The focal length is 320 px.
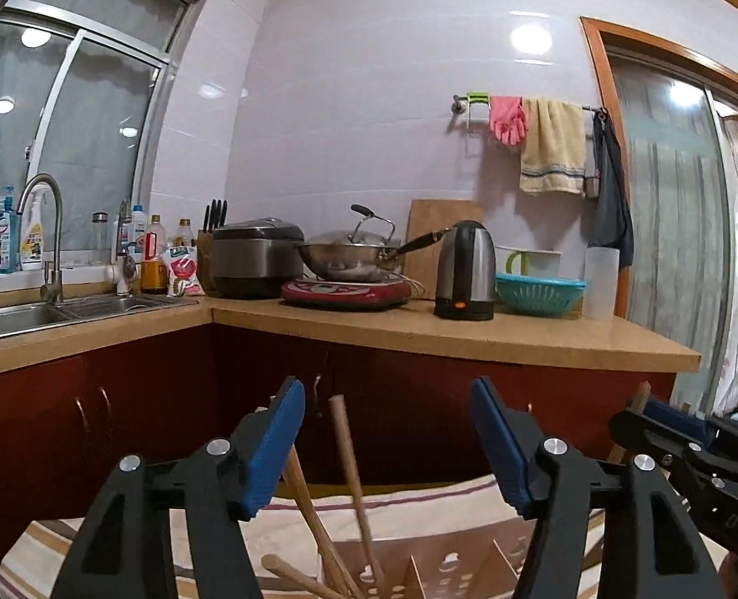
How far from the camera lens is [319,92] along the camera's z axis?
1.25 m

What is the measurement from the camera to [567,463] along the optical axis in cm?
6.1

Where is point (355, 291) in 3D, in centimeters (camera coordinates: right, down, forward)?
(-3.3, -2.0, 79.2)

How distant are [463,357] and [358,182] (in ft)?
2.94

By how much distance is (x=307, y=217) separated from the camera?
1.31m

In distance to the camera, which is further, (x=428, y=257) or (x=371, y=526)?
(x=428, y=257)

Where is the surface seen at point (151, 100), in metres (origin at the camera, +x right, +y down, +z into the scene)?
(-1.018, -0.911, 1.028)

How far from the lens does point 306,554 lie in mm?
283

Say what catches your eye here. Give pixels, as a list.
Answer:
- striped cloth (41,567)
- beige perforated utensil holder (441,594)

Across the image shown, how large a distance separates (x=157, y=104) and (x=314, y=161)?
0.84m

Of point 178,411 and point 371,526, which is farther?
point 178,411

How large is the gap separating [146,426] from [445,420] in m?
0.66

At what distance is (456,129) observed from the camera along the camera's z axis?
1068 millimetres

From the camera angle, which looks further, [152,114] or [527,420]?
[152,114]

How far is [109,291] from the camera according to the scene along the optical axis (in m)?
0.88

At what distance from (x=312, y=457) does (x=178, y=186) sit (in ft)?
4.04

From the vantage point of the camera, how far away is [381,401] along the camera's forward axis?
63.3 centimetres

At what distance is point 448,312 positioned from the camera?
73.0cm
